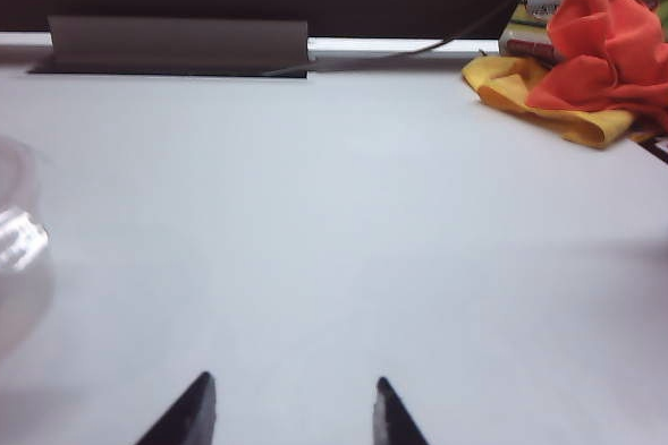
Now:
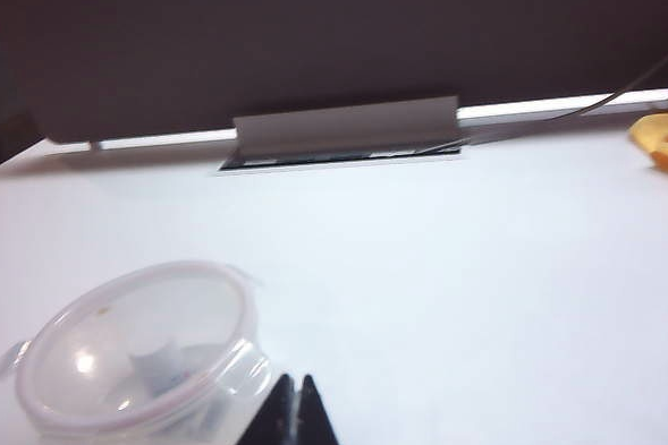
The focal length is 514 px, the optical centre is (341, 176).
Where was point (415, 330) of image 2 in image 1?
[240, 225]
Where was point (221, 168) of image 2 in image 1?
[32, 71]
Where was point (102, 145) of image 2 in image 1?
out of view
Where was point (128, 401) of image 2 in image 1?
out of view
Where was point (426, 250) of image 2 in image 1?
[261, 157]
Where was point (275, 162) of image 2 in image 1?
[97, 70]
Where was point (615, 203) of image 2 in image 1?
[444, 125]
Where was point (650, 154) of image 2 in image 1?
[478, 90]
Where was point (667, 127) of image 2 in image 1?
[494, 67]
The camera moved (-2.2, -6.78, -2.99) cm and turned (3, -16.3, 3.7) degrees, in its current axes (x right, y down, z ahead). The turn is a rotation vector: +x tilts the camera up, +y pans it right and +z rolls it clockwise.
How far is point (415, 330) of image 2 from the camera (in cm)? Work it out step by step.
In image 1: (240, 225)
Lens distortion: small
Without the rotation = (240, 225) rotated by (-3, 16.3, -3.7) degrees = (392, 253)
Disparity in y = 253 - 330 = -77 px
Pixels from centre = 253 - 176 = 77 px
Depth = (focal length × move down - pixels from centre × move ahead) / disparity = (514 × (-6.78) - 77 × (-2.99)) / (-77) = (-3484.92 - (-230.23)) / (-77) = -3254.69 / (-77) = 42.3 cm
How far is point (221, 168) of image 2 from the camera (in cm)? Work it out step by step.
In image 1: (32, 71)
Lens distortion: small
Without the rotation = (32, 71) rotated by (-3, 16.3, -3.7) degrees = (203, 123)
Disparity in y = 123 - 168 = -45 px
Pixels from centre = 123 - 176 = -53 px
Depth = (focal length × move down - pixels from centre × move ahead) / disparity = (514 × (-6.78) - (-53) × (-2.99)) / (-45) = (-3484.92 - 158.47) / (-45) = -3643.39 / (-45) = 81.0 cm
